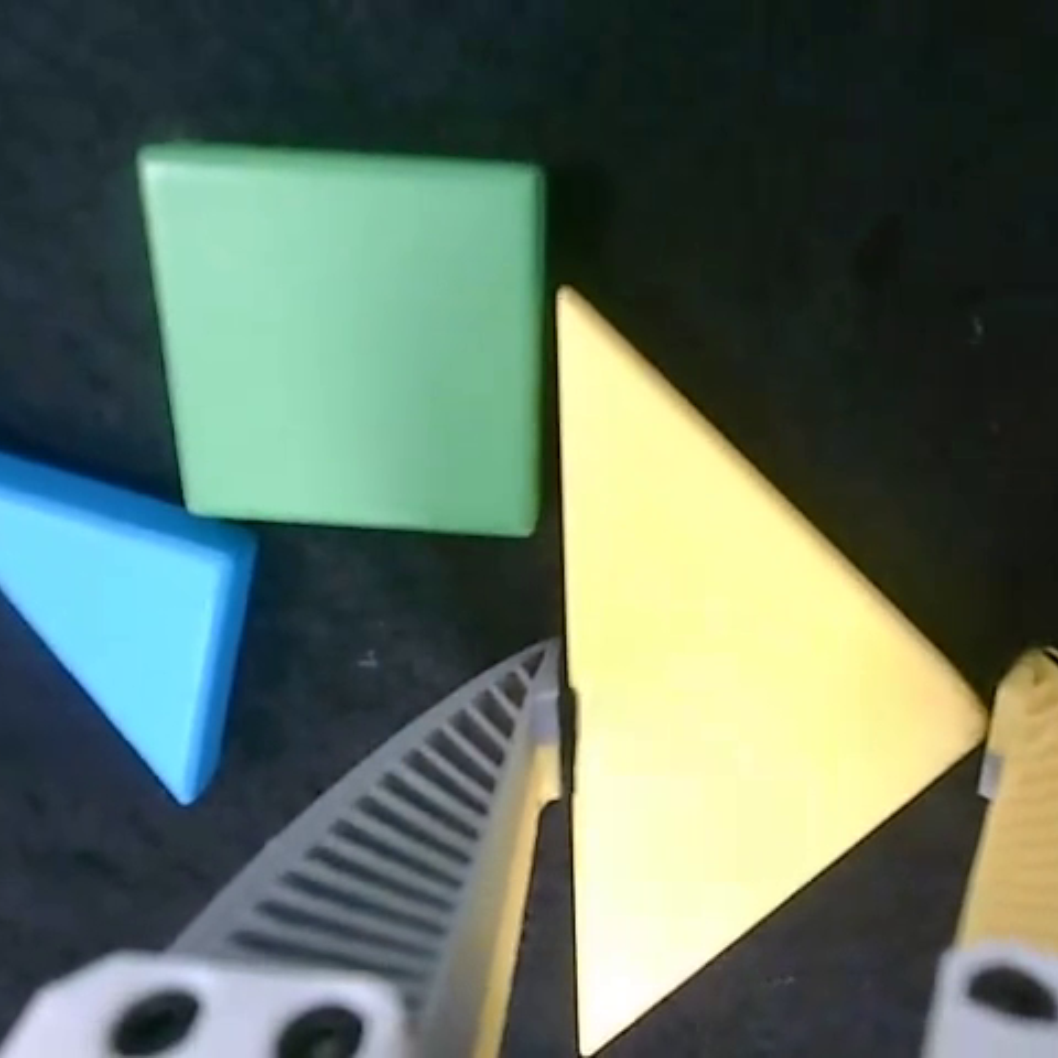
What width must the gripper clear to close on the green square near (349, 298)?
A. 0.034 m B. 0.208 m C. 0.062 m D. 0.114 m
A
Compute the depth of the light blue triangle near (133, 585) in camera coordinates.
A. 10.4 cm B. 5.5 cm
A
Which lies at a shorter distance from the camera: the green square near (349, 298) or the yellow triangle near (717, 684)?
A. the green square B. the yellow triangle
A
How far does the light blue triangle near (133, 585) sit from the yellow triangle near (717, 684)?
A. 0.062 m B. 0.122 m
A
